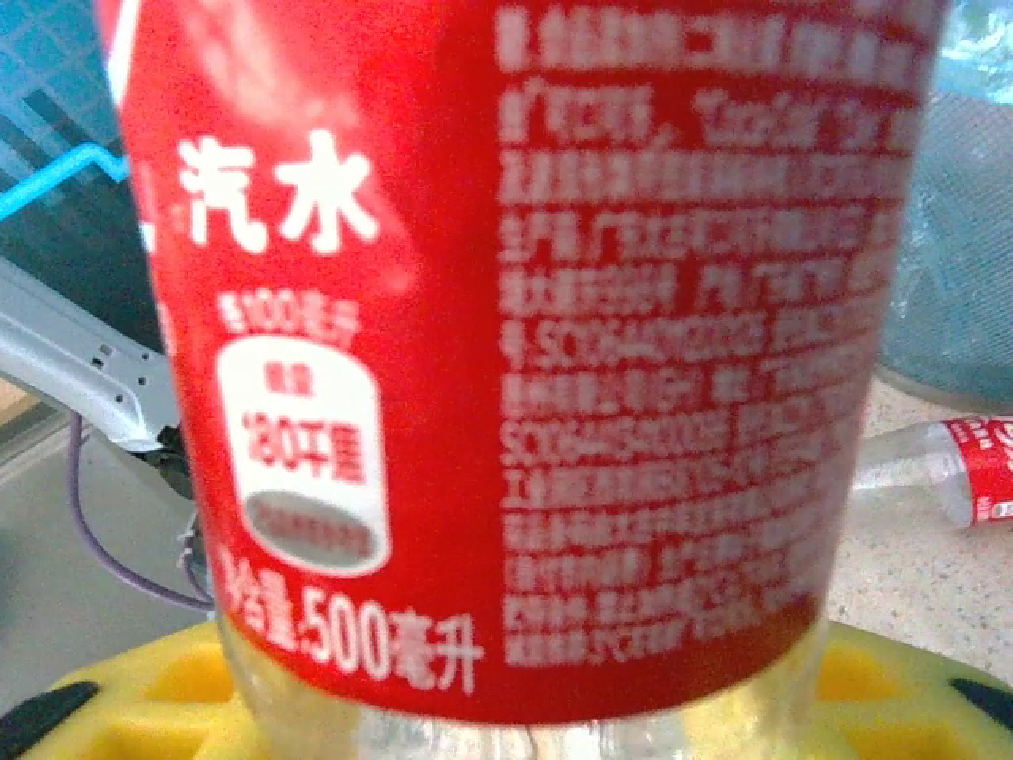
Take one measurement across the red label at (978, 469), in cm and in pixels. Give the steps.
True size ~ 5.5 cm
Edge pixels: (978, 418), (978, 523)
Apparent size = 523 - 418 = 105 px
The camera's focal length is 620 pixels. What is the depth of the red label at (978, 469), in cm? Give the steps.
Depth = focal length * true size / apparent size = 620 * 5.5 / 105 = 32.5 cm
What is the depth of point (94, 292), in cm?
70.8
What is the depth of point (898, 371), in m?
0.401
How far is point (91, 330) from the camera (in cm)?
39.6
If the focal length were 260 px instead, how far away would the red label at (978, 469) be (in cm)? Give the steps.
Depth = focal length * true size / apparent size = 260 * 5.5 / 105 = 13.6 cm
